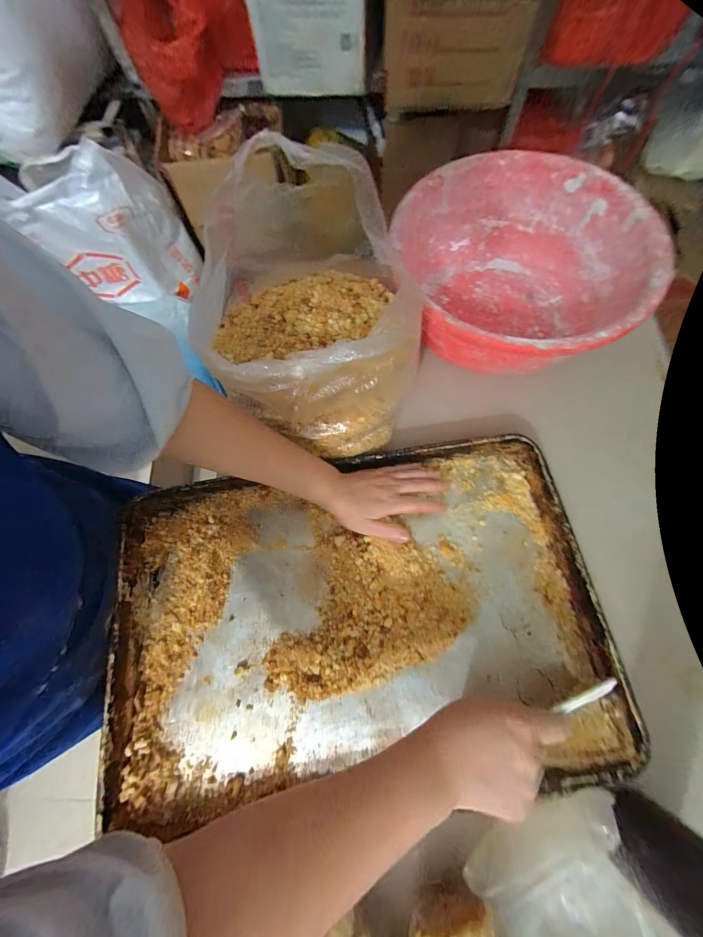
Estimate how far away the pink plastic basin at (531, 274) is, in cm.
53.3
